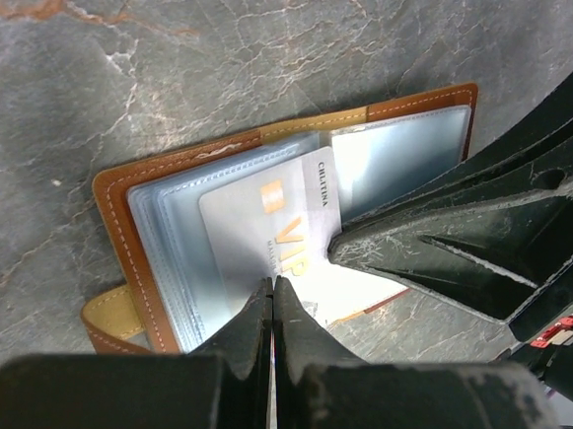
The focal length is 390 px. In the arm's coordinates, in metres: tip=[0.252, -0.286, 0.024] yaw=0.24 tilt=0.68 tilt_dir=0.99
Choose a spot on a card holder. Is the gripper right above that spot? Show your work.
Card holder: at (130, 310)
Spot straight below the gripper: (253, 271)
Gap right in the image ≈ -0.051 m
Gap up in the image ≈ -0.001 m
Image right, in the arm's axes = (cos(yaw), sin(yaw)) = (cos(0.24), sin(0.24)) = (0.971, 0.238)
Image up, in the arm's axes = (-sin(yaw), cos(yaw)) = (-0.238, 0.971)
Move = gap right × image right + gap up × image up = -0.051 × (0.971, 0.238) + (-0.001) × (-0.238, 0.971) = (-0.049, -0.013) m
Goal = tip + move = (0.252, -0.286) + (-0.049, -0.013) = (0.203, -0.299) m
Length of the move = √((-0.049)² + (-0.013)²) = 0.051 m
Lined up (within 0.02 m)? 0.051 ≥ 0.02, so no
